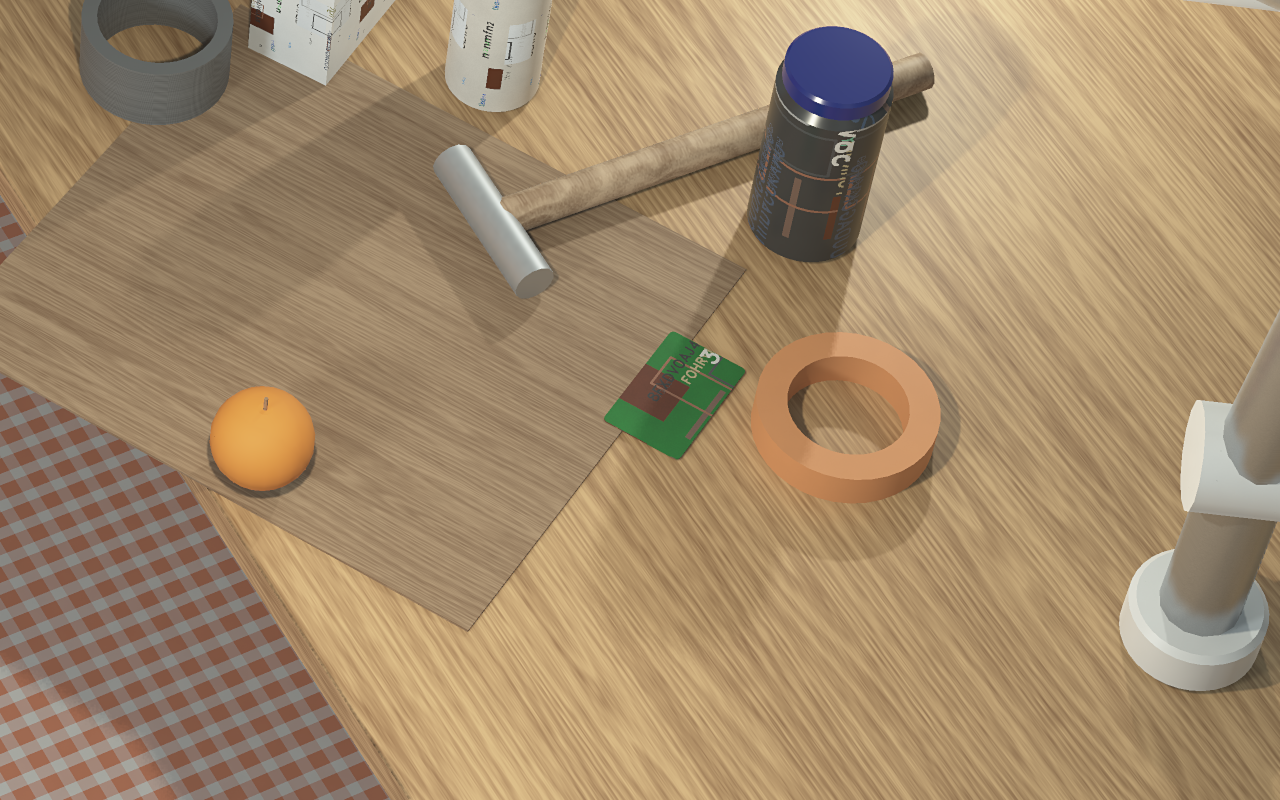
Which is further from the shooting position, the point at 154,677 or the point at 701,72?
the point at 154,677

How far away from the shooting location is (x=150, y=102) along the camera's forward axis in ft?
9.425

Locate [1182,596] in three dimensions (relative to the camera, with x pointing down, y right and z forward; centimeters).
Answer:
(11.6, 31.9, 268.4)

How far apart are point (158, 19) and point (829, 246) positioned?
0.459m

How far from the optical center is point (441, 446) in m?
2.761

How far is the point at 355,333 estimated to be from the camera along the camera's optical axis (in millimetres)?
2807

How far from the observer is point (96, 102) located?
2.895m

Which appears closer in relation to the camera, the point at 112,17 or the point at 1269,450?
the point at 1269,450

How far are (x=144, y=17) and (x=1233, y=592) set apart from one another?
0.801 meters

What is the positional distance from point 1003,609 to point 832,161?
29.7 centimetres

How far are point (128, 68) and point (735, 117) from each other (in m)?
0.388

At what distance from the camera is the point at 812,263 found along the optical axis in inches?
113.74

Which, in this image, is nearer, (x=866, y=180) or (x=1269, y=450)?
(x=1269, y=450)

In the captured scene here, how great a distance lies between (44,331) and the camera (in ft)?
9.114

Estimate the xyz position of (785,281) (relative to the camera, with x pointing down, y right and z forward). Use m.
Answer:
(-0.075, 0.092, 2.877)

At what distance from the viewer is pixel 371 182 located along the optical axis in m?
2.883

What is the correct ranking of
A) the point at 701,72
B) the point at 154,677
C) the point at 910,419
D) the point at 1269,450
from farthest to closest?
the point at 154,677, the point at 701,72, the point at 910,419, the point at 1269,450

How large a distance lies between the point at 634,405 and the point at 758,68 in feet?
0.987

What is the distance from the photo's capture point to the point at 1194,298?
114.57 inches

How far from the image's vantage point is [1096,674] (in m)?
2.719

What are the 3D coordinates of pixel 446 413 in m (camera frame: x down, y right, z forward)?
(0.008, -0.118, 2.777)

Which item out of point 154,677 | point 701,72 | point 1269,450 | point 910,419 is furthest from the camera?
point 154,677

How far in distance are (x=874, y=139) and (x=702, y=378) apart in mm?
181
